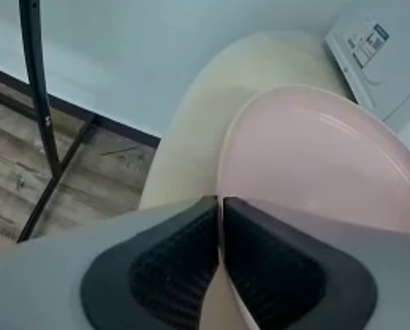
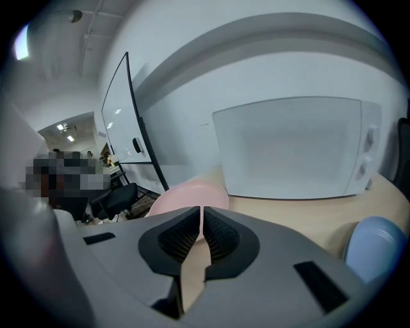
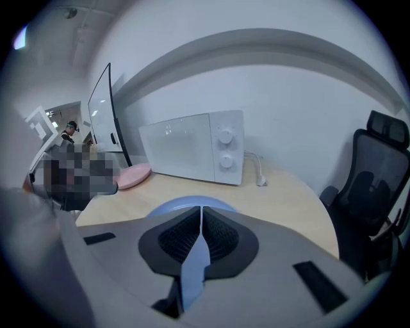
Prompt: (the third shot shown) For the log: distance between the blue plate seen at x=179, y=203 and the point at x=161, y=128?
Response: 27.7 cm

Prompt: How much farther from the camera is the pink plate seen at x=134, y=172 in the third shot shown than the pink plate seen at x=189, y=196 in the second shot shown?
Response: 18.4 cm

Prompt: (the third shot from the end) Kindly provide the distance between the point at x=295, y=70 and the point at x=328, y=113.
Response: 15.1 cm

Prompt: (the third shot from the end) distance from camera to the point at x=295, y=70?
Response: 31.9 cm

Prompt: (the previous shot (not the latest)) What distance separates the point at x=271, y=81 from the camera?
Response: 36.2 cm

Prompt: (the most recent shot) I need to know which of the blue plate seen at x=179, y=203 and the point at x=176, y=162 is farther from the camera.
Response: the point at x=176, y=162

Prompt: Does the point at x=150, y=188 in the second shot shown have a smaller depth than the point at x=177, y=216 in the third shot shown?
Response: no

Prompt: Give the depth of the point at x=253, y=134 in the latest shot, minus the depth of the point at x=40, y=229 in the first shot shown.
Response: -15.4 cm

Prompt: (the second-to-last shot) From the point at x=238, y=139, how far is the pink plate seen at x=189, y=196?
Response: 25.6 cm

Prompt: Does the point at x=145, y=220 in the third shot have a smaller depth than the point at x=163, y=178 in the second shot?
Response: yes

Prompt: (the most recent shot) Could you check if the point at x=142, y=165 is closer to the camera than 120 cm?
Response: yes

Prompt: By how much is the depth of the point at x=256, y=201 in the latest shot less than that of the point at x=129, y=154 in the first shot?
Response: 68.4 cm

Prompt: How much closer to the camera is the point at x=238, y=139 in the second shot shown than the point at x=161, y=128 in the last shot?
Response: 13.9 cm

